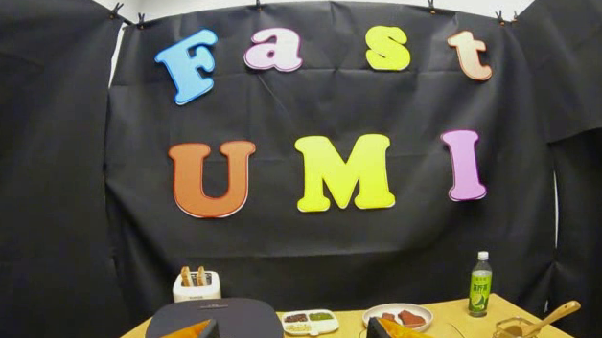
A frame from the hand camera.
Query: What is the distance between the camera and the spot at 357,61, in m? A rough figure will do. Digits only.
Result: 1.11
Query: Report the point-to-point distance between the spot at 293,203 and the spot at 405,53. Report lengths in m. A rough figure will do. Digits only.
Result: 0.81
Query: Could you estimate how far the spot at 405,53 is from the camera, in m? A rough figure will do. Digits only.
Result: 1.12
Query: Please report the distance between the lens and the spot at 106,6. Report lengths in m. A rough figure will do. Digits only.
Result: 0.97
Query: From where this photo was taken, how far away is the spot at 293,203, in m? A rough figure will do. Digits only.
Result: 1.05
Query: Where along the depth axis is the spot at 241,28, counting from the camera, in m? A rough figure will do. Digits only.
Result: 1.13
